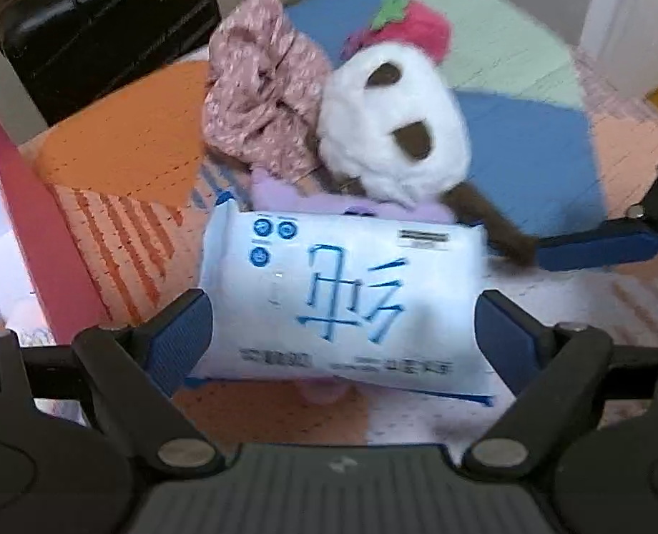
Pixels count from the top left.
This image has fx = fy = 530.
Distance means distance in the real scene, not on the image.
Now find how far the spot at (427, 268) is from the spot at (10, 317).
221 mm

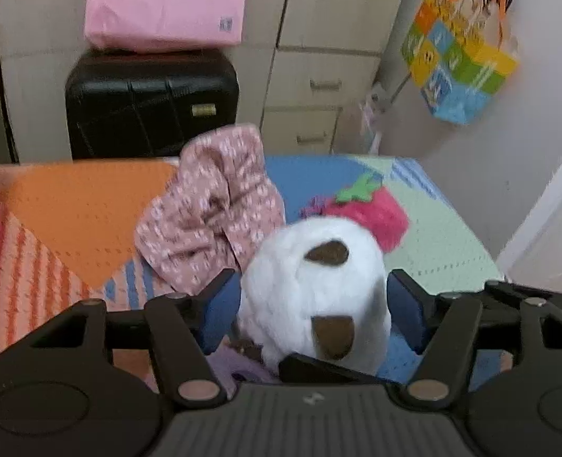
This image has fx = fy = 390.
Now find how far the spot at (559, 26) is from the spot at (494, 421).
770 mm

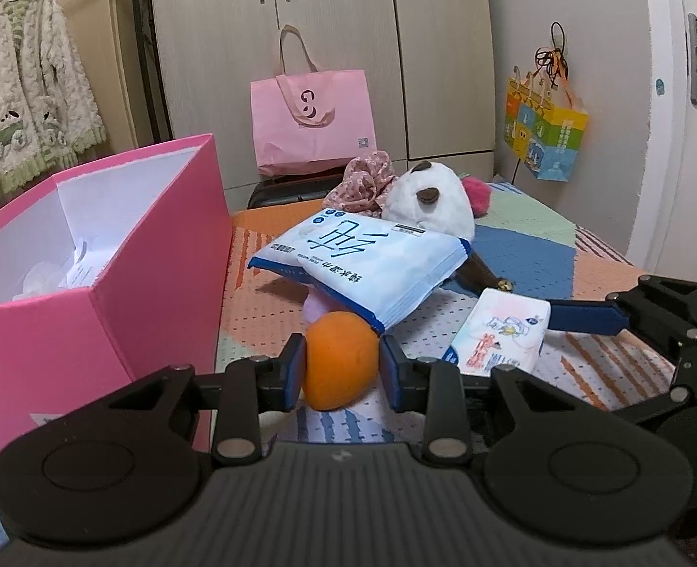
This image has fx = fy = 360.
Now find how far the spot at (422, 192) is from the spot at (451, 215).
28 mm

